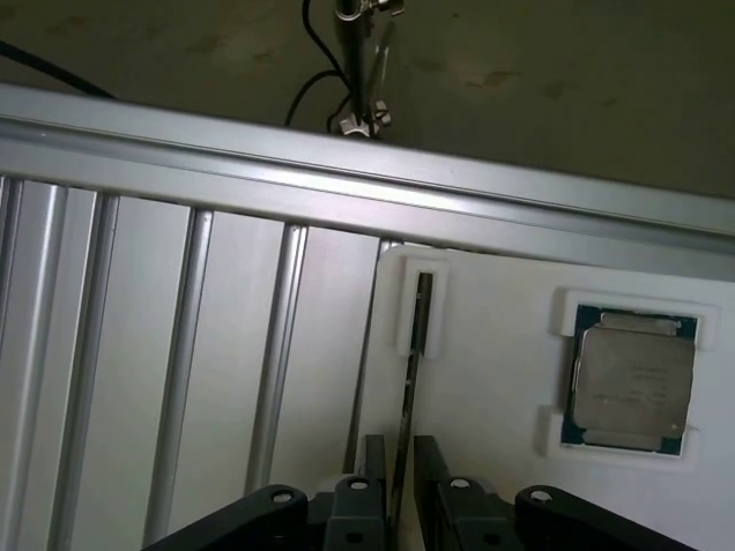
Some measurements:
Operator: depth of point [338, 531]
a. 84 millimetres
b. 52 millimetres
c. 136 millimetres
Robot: a
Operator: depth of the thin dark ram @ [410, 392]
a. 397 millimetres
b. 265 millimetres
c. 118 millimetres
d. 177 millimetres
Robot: d
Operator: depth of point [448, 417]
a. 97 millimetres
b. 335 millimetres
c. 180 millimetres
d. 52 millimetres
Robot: c
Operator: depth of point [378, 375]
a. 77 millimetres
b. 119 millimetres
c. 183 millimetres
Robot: c
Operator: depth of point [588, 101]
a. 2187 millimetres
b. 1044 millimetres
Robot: b
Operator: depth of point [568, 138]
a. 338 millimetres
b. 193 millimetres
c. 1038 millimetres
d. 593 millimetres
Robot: c
